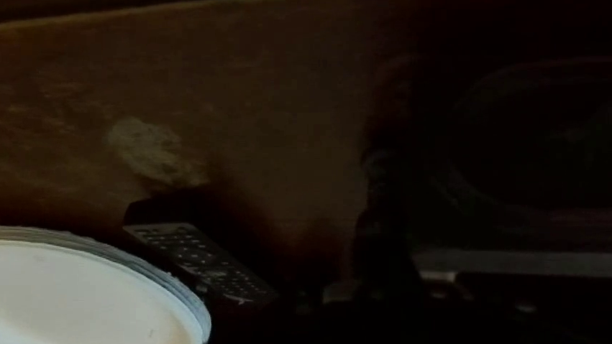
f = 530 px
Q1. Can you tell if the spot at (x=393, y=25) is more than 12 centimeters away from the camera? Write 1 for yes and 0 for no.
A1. 1

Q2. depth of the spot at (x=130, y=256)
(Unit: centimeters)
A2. 40.6

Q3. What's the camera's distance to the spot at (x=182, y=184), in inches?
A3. 12.8

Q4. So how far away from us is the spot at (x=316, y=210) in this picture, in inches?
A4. 13.4

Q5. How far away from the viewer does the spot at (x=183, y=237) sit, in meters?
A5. 0.336

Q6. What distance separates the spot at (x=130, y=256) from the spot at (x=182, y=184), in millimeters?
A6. 118

